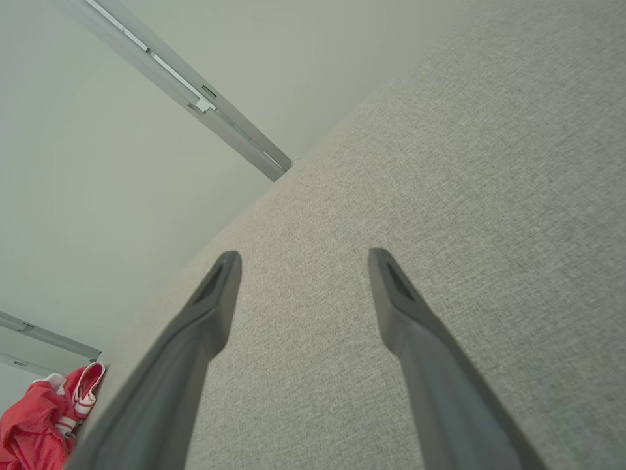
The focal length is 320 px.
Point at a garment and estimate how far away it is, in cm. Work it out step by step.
Pixel: (42, 423)
Endpoints: (17, 402), (77, 429)
Apparent size = √((77 − 17)² + (429 − 402)²) = 66 px
Physical size ≈ 9.4 cm
Distance = focal length × physical size ÷ apparent size = 320 × 9.4 ÷ 66 = 45.6 cm
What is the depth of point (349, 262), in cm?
24.4
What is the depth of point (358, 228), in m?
0.26
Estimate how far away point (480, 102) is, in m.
0.24
